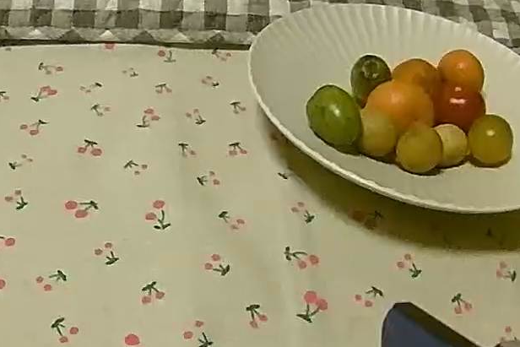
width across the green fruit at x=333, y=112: 1.3 in.
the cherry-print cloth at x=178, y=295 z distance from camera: 11.1 in.
